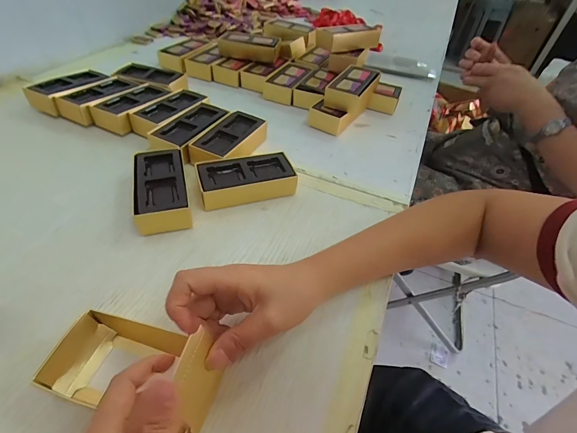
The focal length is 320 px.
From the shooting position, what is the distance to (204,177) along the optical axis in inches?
14.84

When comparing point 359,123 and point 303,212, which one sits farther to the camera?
point 359,123

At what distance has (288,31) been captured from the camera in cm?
70.2

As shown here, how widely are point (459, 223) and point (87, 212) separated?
397mm

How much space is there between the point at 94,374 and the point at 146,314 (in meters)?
0.057

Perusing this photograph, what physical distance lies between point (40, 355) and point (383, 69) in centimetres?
75.8

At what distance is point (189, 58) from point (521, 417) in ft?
4.109

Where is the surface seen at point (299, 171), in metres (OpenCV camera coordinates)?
(0.015, -0.061, 0.446)

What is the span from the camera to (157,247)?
339 millimetres

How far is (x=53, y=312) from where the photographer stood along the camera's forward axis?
0.935 ft

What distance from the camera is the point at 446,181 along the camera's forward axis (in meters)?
0.726

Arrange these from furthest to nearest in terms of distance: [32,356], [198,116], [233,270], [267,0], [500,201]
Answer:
[267,0], [198,116], [500,201], [32,356], [233,270]

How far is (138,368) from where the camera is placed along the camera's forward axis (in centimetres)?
19.8

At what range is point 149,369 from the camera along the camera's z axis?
0.202 meters

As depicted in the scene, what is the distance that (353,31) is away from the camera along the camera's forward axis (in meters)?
0.604

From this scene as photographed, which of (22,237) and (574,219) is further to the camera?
(22,237)

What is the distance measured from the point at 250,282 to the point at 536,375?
118.9 cm

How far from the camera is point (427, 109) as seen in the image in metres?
0.609

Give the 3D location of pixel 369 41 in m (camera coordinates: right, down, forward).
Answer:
(0.155, -0.333, 0.614)

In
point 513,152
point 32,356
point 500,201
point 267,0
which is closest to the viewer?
point 32,356

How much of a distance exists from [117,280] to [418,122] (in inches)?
20.49

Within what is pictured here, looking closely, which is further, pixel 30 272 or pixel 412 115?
pixel 412 115

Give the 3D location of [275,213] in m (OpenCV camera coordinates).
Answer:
(-0.016, -0.004, 0.388)
